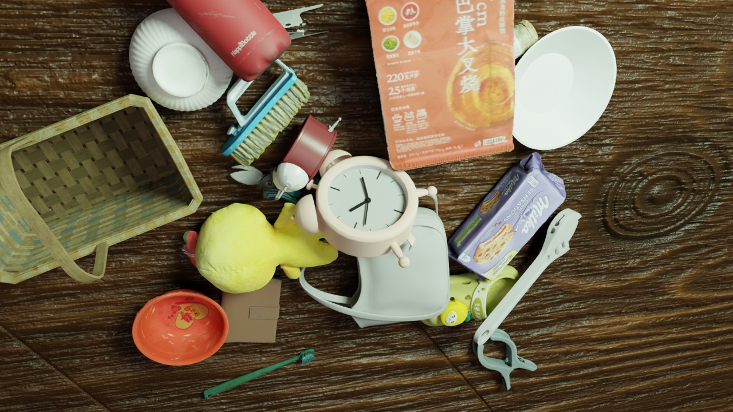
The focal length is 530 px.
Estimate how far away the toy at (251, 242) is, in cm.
71.5
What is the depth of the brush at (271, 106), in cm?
64.6
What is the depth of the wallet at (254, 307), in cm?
80.3
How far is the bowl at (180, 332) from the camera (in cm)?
76.2
